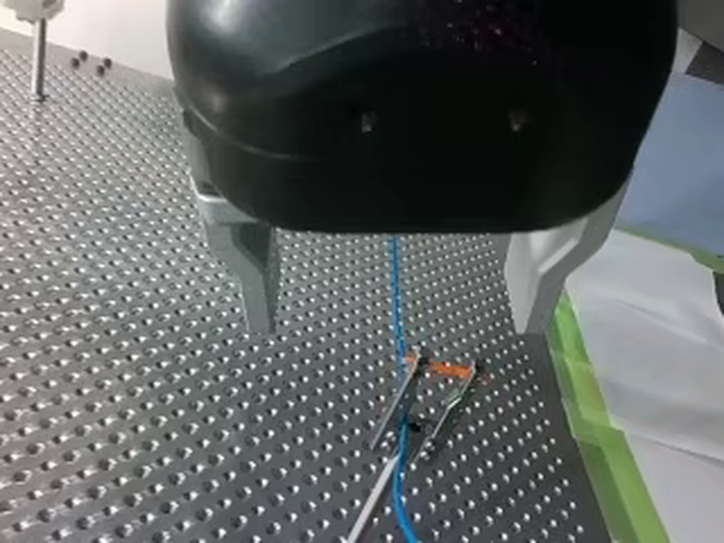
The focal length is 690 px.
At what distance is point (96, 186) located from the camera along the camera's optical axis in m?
0.622

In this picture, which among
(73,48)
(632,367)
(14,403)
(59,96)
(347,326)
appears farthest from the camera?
(73,48)

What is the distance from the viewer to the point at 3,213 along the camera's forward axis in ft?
1.793

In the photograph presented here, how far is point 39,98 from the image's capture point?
0.721 metres

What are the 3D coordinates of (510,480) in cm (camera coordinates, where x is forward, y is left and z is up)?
(48.6, -10.5, -14.8)

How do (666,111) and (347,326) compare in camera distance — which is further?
(666,111)

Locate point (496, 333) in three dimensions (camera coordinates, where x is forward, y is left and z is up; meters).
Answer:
(0.637, -0.124, -0.058)

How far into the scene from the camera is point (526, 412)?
0.554 m

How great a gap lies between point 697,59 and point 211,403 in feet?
4.434

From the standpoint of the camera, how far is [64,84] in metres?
0.765

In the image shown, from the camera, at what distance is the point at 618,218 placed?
1.009m

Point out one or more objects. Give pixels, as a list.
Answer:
- blue cable (397, 295)

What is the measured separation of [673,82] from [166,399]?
118.6cm

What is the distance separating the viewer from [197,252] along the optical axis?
0.589m

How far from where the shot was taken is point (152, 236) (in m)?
0.587

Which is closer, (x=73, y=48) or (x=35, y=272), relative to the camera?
(x=35, y=272)

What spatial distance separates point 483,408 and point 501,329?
0.123 meters

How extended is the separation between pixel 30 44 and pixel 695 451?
832 mm
